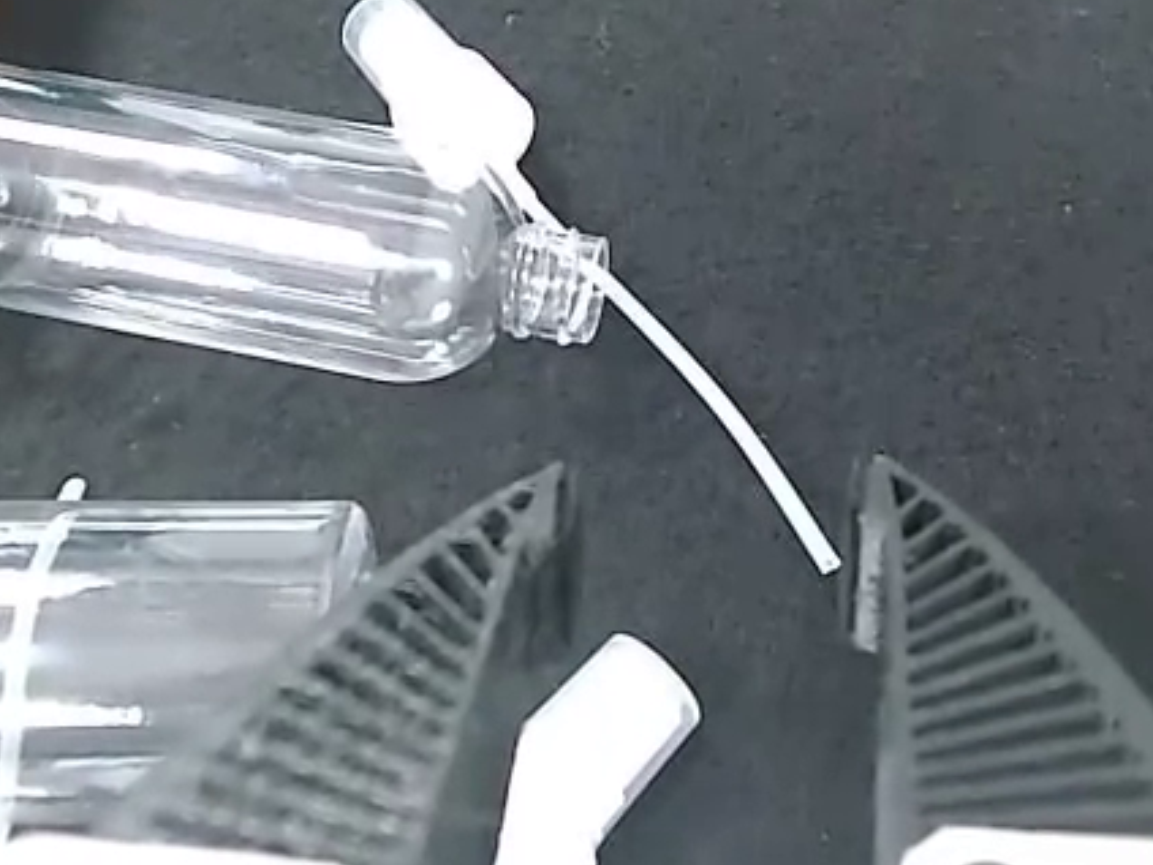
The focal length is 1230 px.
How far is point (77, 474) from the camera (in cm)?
20.6
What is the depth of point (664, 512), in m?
0.202
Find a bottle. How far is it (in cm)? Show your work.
Pixel: (273, 235)
Edge pixels: (232, 349), (277, 111)
Apparent size = sqrt((277 - 232)^2 + (349 - 111)^2) = 242 px
Real size: about 4.2 cm
Depth = focal length * real size / apparent size = 1230 * 4.2 / 242 = 21.3 cm
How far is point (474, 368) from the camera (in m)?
0.217
